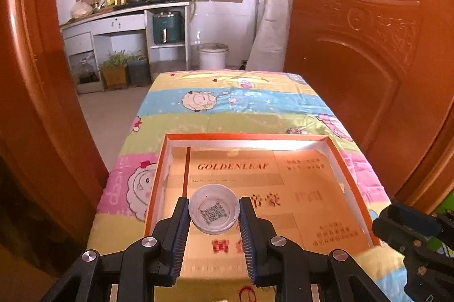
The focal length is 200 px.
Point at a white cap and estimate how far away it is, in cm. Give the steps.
Position in the image: (212, 206)
Edges: (194, 224), (234, 193)
Size in pixels = √((234 - 194)² + (224 - 193)²) = 51 px
Physical size ≈ 3.0 cm
Distance from the camera = focal length × physical size / size in pixels = 200 × 3.0 / 51 = 11.8 cm
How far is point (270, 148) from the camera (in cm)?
35.6
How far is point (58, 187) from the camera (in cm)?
18.9
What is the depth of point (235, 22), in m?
1.763
